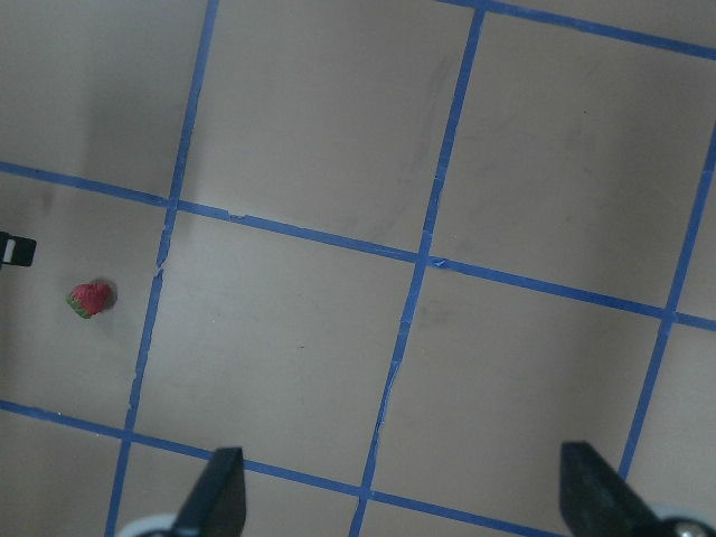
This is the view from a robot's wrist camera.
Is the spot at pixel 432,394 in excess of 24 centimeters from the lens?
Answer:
yes
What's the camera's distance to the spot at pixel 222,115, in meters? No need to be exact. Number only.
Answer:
0.49
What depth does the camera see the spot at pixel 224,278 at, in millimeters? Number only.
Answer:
502
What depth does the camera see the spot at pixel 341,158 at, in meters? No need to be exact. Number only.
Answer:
0.49
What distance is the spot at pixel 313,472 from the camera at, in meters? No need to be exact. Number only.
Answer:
0.51
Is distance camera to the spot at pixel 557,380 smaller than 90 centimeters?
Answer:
yes
